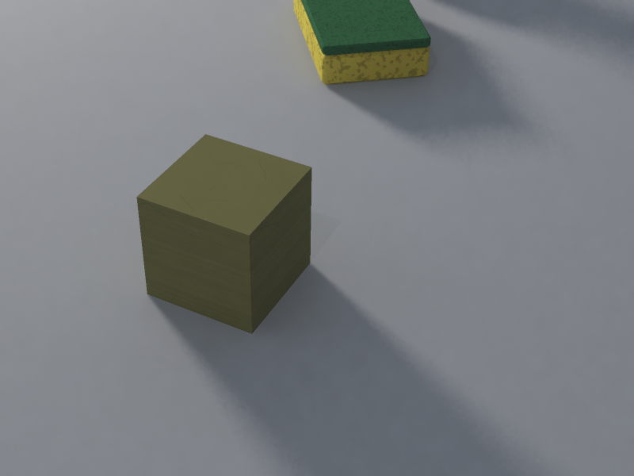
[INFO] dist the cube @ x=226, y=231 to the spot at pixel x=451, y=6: 334 mm.
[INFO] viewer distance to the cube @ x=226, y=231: 439 mm.
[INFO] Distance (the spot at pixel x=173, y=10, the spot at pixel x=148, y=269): 276 mm.
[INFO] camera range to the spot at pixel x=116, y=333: 467 mm.
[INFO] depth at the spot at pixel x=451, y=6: 711 mm.
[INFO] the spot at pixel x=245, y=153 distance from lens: 479 mm.
